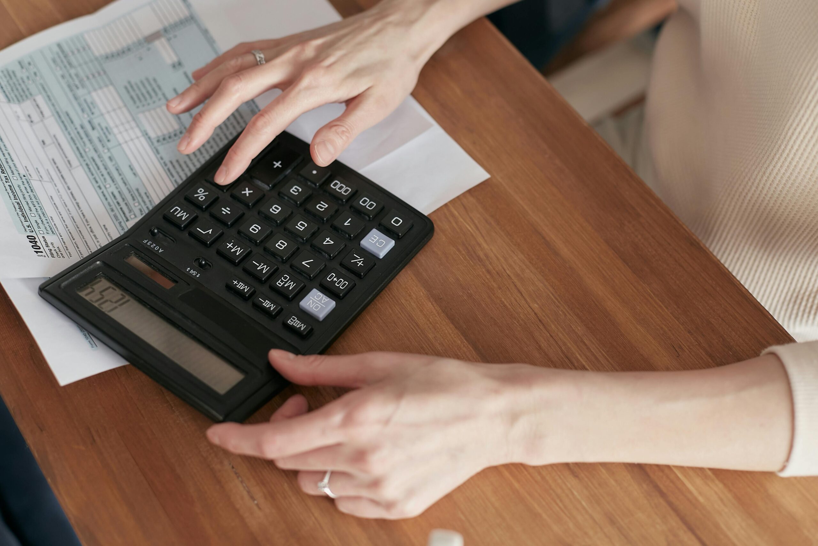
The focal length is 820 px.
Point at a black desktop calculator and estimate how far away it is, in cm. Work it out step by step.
Location: (243, 274)
Endpoints: (92, 333), (413, 209)
Apparent span = √((413 - 92)² + (333 - 209)²) = 344 px
Real span ≈ 22.8 cm
Depth = focal length · real span / apparent span = 820 · 22.8 / 344 = 54.3 cm
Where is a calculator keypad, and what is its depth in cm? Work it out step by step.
Location: (290, 238)
Endpoints: (165, 218), (391, 250)
Apparent span = √((391 - 165)² + (250 - 218)²) = 228 px
Real span ≈ 15.6 cm
Depth = focal length · real span / apparent span = 820 · 15.6 / 228 = 56.1 cm
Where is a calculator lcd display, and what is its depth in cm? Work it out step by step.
Location: (160, 335)
Endpoints: (87, 284), (234, 384)
Apparent span = √((234 - 87)² + (384 - 284)²) = 178 px
Real span ≈ 11.2 cm
Depth = focal length · real span / apparent span = 820 · 11.2 / 178 = 51.6 cm
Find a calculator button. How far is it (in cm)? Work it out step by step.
Location: (275, 165)
Endpoints: (255, 178), (294, 151)
Apparent span = √((294 - 255)² + (178 - 151)²) = 47 px
Real span ≈ 3.4 cm
Depth = focal length · real span / apparent span = 820 · 3.4 / 47 = 59.3 cm
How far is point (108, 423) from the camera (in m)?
0.51
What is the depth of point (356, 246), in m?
0.57
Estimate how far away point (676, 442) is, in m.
0.51
